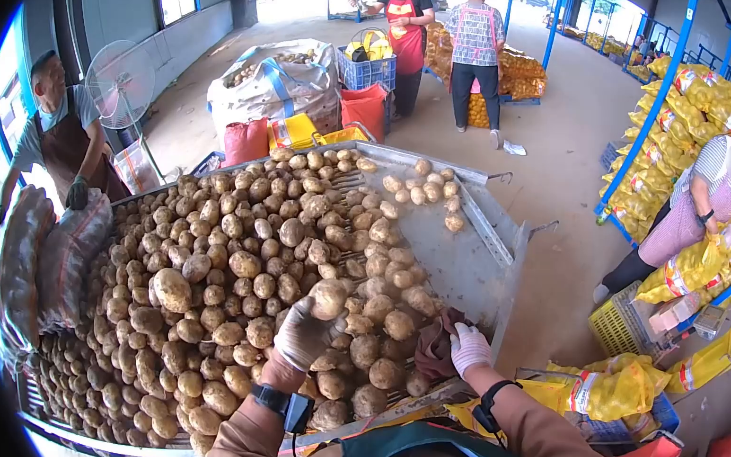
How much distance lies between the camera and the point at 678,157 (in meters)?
1.105

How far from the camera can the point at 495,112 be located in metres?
2.408

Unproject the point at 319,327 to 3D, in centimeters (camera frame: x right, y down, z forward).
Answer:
(-8.5, 17.1, 48.6)

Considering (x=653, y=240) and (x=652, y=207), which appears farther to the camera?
(x=652, y=207)

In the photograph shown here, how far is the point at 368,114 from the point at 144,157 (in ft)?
6.088

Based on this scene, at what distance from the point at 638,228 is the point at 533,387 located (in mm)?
2063

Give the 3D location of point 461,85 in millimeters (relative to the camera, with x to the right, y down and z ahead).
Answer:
(879, -1367, 2419)

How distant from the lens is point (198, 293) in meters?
0.614

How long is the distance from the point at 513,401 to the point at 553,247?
6.094ft

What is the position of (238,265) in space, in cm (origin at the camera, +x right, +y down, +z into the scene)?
(-32.0, 9.4, 67.3)

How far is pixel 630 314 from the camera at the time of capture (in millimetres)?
1137

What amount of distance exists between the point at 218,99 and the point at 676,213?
3333mm

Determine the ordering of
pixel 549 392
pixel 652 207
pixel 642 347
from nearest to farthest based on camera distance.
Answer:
pixel 549 392 < pixel 642 347 < pixel 652 207

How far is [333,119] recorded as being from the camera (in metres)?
2.294

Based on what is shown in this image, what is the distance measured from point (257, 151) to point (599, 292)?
2510mm

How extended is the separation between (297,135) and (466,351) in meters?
1.587

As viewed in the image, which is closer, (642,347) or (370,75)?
(642,347)

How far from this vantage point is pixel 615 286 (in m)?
1.450

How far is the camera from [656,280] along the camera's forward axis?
3.109 feet

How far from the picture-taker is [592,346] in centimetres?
131.1

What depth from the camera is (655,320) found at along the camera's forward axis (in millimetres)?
949

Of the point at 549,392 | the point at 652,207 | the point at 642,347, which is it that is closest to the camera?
the point at 549,392

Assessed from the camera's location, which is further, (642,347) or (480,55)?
(480,55)
